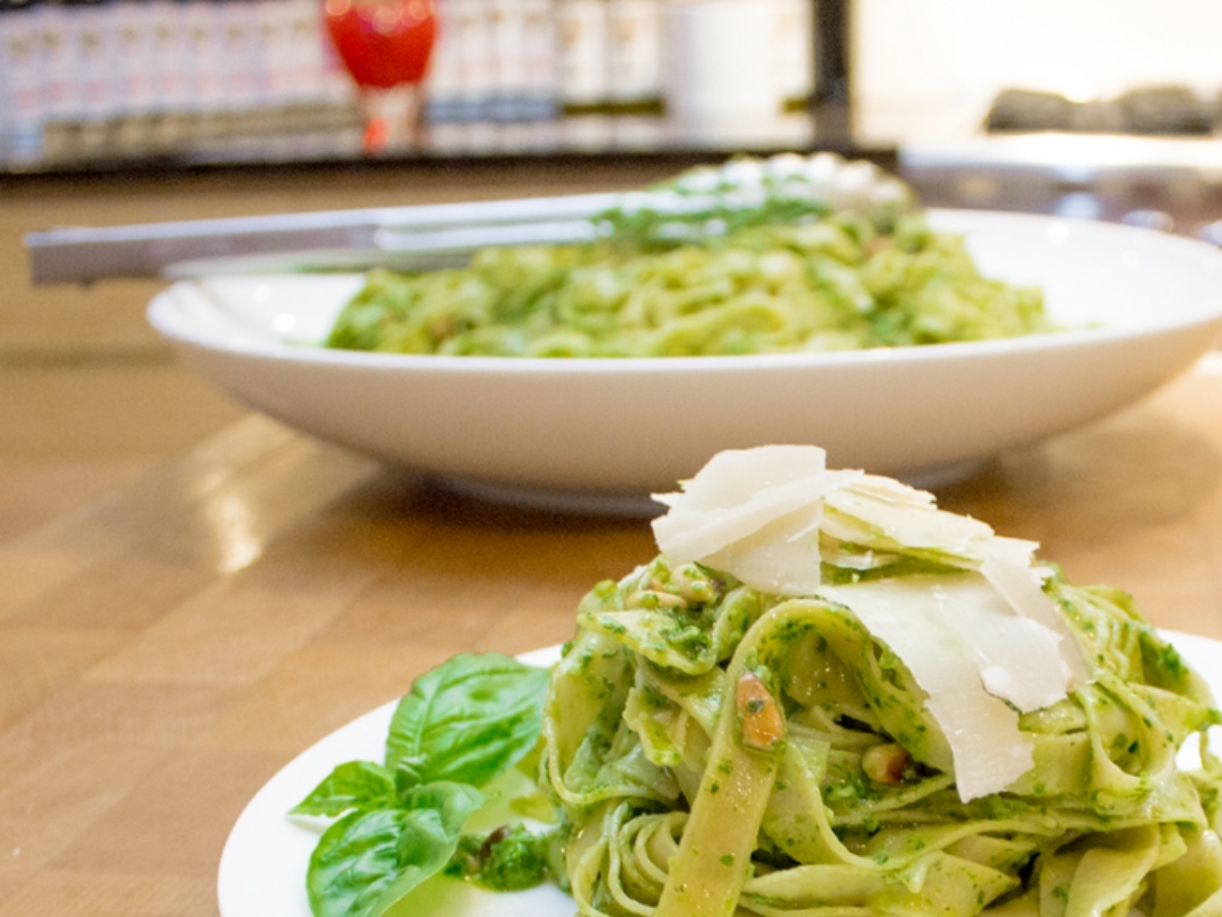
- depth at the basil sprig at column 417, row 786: 53 cm
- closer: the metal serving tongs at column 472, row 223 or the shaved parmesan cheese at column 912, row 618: the shaved parmesan cheese
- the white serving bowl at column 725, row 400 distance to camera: 75 cm
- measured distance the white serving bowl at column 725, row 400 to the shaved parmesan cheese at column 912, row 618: 27 cm
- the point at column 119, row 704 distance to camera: 66 cm
